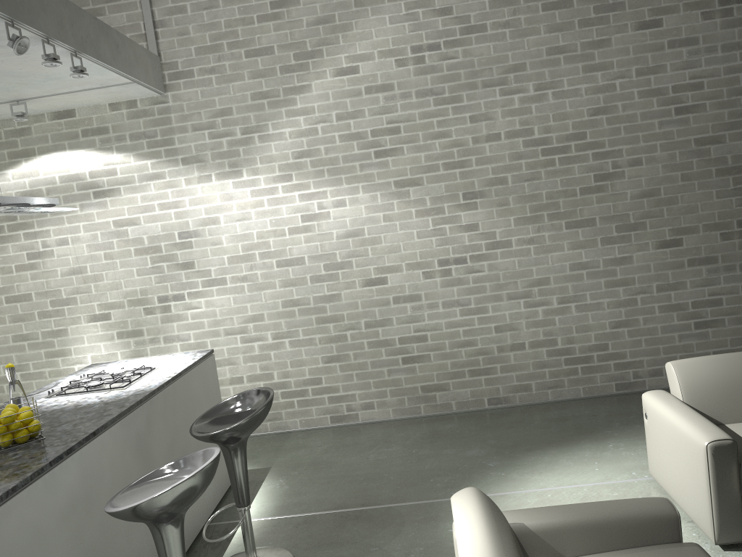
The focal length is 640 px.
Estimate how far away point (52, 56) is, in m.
3.628
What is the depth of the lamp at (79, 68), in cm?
398.9
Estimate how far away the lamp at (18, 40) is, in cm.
335.5
